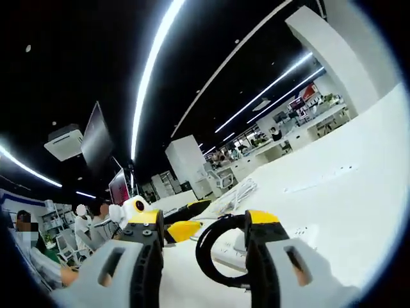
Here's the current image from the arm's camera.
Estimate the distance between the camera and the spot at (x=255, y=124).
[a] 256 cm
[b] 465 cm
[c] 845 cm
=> [b] 465 cm
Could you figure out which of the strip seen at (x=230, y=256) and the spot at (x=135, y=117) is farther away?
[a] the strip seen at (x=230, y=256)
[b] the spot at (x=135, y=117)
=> [b] the spot at (x=135, y=117)
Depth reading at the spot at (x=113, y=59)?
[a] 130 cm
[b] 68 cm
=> [a] 130 cm
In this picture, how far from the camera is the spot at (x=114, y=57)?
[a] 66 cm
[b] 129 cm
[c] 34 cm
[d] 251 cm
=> [b] 129 cm
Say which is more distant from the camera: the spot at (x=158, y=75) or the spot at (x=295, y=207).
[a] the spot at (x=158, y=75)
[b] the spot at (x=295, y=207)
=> [a] the spot at (x=158, y=75)
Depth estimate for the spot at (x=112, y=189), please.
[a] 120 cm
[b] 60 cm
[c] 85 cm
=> [c] 85 cm
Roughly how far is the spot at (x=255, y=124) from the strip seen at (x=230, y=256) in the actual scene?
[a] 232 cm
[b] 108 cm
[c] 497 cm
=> [c] 497 cm
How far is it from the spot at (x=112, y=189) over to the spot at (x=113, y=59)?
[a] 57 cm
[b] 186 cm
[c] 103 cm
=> [b] 186 cm
